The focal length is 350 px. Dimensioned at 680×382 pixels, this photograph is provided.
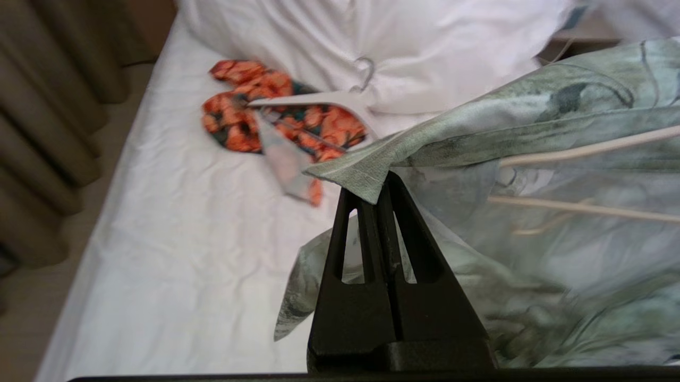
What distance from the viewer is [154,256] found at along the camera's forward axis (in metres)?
0.65

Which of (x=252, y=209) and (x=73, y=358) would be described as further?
(x=252, y=209)

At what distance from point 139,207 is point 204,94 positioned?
0.37 metres

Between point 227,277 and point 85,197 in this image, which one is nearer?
point 227,277

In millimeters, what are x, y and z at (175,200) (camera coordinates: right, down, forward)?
(-346, 7, 727)

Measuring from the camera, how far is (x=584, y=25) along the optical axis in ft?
4.64

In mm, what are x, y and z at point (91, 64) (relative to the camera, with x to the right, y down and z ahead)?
(-1055, -566, 1449)

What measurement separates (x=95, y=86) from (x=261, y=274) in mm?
1446

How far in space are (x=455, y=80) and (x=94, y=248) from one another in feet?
2.90

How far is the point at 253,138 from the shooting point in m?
0.82

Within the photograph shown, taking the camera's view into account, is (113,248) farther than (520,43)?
No

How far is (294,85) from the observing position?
888 millimetres

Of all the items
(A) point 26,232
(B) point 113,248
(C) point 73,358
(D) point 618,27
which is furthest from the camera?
(D) point 618,27

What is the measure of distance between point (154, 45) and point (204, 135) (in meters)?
1.36

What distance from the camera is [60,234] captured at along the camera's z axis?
1.29m

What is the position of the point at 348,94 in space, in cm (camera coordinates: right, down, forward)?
(2.5, -25.4, 85.1)

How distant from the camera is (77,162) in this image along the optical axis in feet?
4.36

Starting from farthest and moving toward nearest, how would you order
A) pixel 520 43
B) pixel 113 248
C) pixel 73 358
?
pixel 520 43 → pixel 113 248 → pixel 73 358

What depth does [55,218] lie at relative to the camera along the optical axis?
50.38 inches

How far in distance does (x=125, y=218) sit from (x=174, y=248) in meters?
0.13

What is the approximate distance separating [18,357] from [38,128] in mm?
741

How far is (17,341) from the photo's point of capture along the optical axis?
1093 mm

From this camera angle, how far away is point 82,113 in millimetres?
1448
